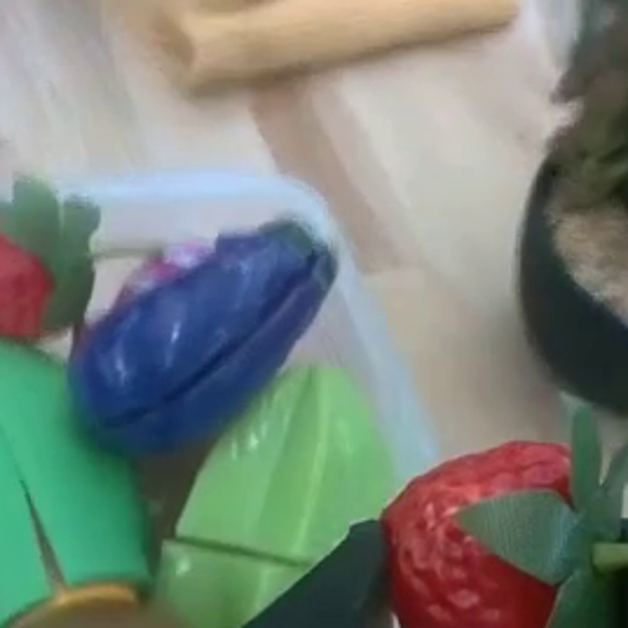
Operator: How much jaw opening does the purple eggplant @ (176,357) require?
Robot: Maybe 0.032 meters.
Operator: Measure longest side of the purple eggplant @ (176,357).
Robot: My estimate is 0.070 meters.
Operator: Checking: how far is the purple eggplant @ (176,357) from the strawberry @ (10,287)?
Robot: Best guess: 0.055 meters.
